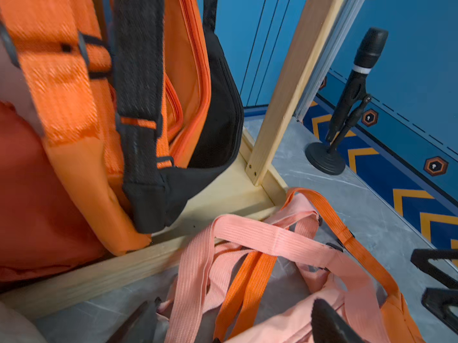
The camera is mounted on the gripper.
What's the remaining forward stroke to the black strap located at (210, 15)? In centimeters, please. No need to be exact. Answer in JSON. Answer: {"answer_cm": 27}
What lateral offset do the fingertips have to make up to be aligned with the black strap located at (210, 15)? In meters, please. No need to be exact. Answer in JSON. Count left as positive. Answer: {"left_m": 0.03}
